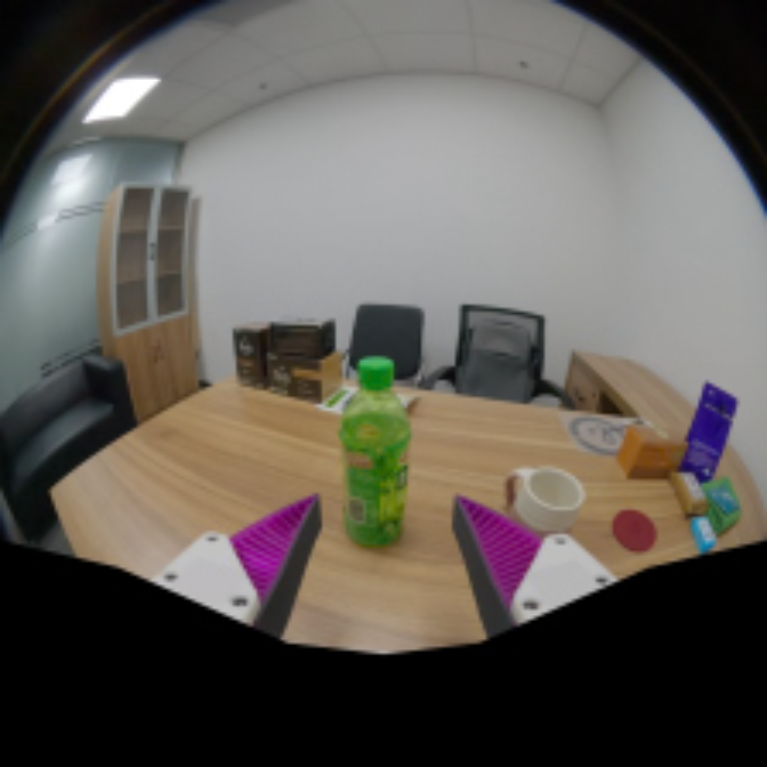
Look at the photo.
In the horizontal range covered by the green plastic bottle at [374, 457] and the white cup, is the green plastic bottle at [374, 457] at the right or left end?

Left.

Which side of the white cup needs a block so the green plastic bottle at [374, 457] can't slide sideways into it, left or right, from the camera's view?

Left.

Turn this picture through a half turn: is the wooden cabinet at [152, 299] then on the right or left of it?

Right.

